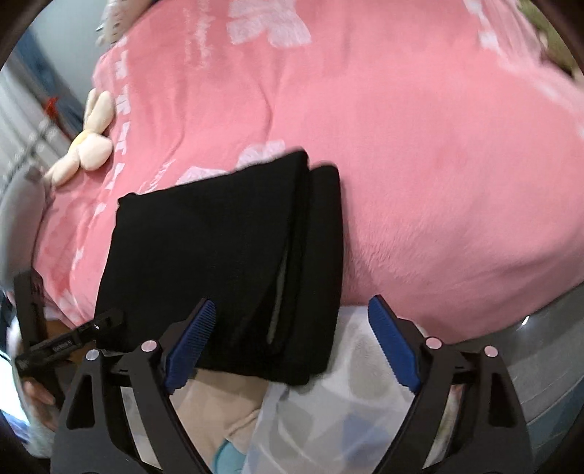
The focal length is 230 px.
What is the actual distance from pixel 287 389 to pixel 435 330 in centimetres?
12.9

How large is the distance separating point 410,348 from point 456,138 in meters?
0.204

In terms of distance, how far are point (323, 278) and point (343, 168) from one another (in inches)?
4.69

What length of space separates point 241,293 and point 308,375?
0.066 m

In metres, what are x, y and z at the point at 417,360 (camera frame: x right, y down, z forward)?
(0.046, 0.044, 0.062)

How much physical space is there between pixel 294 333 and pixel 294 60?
0.523m

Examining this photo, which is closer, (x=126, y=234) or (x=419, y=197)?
(x=419, y=197)

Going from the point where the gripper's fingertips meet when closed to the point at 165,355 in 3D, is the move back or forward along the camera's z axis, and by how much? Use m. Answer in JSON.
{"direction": "back", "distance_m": 0.064}

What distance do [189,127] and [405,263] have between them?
0.524 metres

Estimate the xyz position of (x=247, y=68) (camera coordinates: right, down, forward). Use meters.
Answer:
(-0.101, -0.404, 0.415)

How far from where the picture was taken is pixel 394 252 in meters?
0.152

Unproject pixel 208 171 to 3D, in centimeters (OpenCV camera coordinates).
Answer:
(-12.4, -10.1, 31.7)

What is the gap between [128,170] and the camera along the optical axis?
52.6 cm

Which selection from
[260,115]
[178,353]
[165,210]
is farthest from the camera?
[260,115]

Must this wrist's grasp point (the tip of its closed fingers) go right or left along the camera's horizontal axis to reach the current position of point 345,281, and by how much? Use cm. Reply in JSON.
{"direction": "right", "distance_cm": 4.2}

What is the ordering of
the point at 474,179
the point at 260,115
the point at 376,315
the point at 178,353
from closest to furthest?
the point at 178,353 → the point at 376,315 → the point at 474,179 → the point at 260,115

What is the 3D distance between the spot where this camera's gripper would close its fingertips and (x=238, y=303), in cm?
3.3

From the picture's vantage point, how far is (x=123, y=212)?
0.255m

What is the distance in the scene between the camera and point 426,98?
204 millimetres

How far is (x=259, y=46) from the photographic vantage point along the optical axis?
0.396 meters

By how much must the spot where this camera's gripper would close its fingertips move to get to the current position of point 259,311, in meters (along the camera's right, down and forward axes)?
(-0.019, 0.007, -0.004)

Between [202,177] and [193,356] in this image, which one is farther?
[202,177]

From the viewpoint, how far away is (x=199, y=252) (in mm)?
171

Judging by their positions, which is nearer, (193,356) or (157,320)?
(193,356)

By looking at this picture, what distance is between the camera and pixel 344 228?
6.98 inches

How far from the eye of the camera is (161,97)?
47.6cm

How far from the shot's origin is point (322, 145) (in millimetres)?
240
